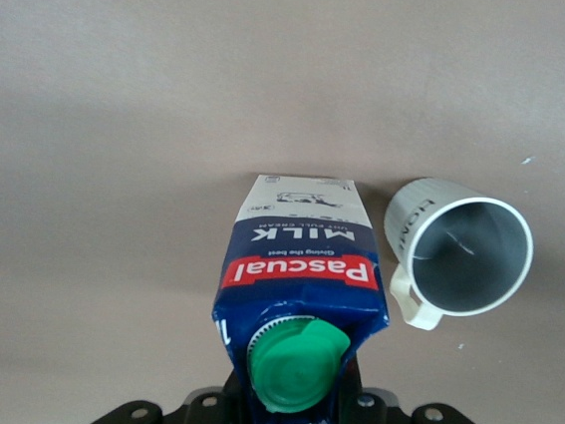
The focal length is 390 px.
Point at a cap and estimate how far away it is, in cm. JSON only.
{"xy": [295, 356], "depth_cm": 11.3}
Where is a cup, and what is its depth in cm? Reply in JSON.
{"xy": [461, 243], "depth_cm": 32.8}
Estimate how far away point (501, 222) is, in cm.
27.5
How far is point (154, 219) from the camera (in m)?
0.327
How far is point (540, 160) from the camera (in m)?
0.324
